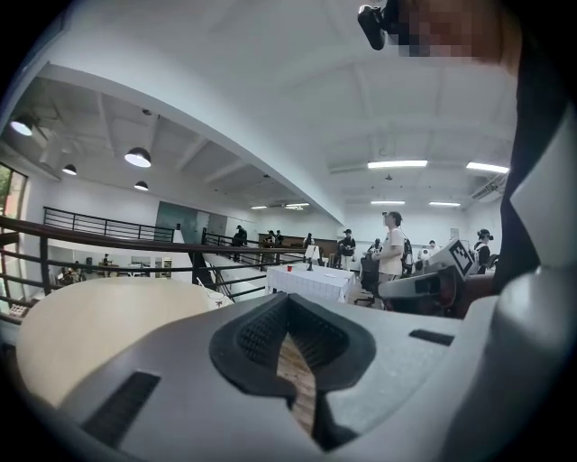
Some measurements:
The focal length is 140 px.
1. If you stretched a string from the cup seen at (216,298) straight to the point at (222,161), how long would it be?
about 16.9 feet
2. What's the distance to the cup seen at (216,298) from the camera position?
about 1.8 feet
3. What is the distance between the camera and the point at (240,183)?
about 19.7 feet
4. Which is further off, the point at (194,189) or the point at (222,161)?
the point at (194,189)
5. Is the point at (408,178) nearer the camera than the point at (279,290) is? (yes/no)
no
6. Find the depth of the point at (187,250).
about 3.5 feet
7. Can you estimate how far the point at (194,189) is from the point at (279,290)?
about 21.7 feet
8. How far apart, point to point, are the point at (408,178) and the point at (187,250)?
about 19.0 feet
